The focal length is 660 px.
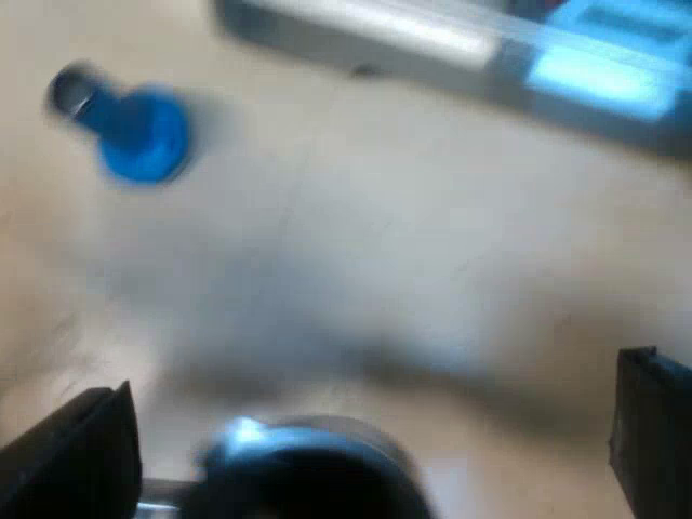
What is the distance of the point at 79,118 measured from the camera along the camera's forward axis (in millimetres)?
286

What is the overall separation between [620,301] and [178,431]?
0.720 ft

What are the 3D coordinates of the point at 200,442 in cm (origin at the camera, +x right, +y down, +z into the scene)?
(-7.7, 8.5, 32.8)

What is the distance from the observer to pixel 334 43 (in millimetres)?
302

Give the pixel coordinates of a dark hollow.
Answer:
(308, 476)

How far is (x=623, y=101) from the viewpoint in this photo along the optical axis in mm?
257

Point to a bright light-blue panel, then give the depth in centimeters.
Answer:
(595, 70), 25.7 centimeters

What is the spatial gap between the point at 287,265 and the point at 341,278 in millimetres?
29

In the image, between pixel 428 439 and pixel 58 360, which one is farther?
pixel 58 360

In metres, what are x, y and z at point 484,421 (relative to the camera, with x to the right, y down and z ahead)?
(0.059, 0.069, 0.303)

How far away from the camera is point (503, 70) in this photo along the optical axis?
270mm

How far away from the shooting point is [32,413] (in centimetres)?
34.8

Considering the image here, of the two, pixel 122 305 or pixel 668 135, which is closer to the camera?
pixel 668 135

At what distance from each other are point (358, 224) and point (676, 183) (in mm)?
145

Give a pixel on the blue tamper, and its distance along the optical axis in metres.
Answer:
[135, 130], 0.316 metres

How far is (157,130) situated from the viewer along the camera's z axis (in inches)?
12.89

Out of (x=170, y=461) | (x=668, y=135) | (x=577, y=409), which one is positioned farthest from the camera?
(x=170, y=461)

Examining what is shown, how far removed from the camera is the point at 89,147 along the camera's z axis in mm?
359

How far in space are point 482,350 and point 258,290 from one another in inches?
4.48

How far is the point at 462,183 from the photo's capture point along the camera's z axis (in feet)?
1.039
